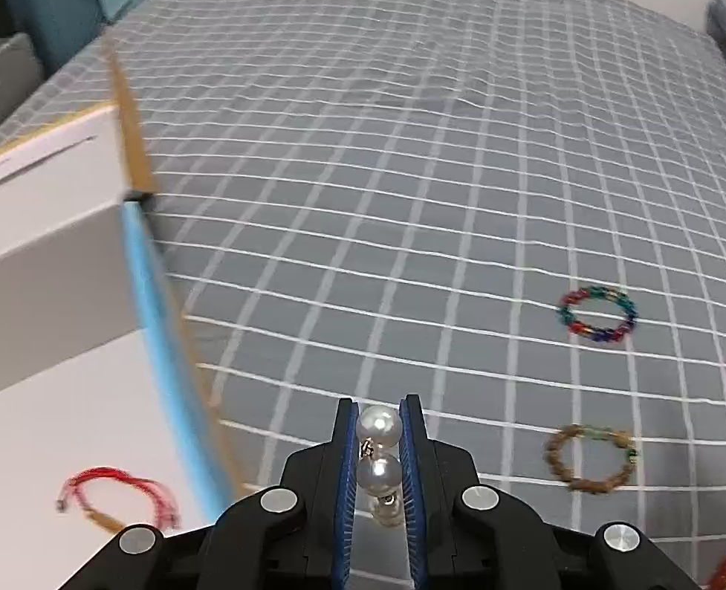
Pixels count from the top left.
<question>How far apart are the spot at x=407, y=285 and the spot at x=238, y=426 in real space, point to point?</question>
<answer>About 17 cm.</answer>
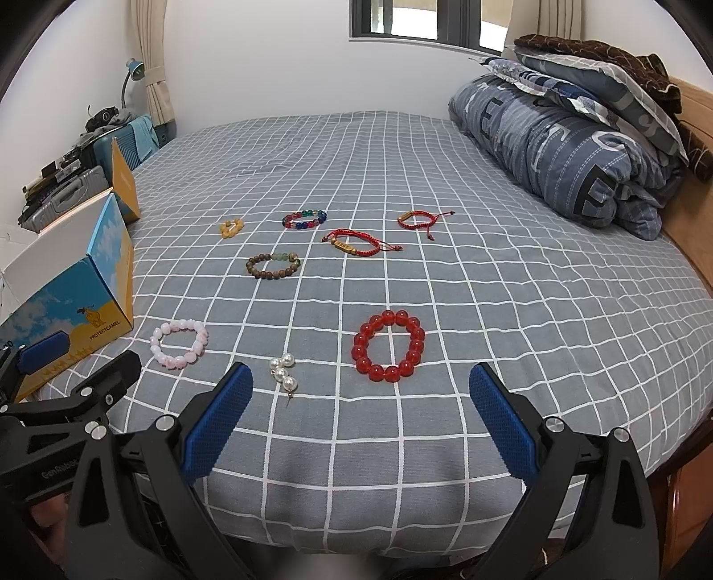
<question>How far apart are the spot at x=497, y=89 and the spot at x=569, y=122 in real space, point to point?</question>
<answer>About 40 cm.</answer>
